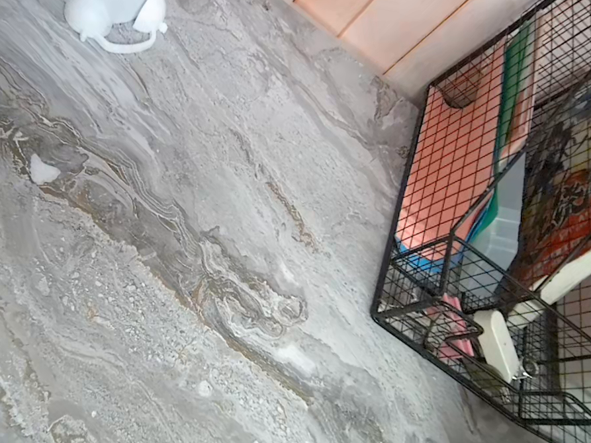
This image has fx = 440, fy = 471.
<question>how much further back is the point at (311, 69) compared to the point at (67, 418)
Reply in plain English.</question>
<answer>23.3 centimeters.</answer>
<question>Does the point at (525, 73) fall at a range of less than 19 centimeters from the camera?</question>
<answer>no</answer>
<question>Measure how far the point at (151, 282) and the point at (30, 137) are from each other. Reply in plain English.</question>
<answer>Around 12.6 centimeters.</answer>
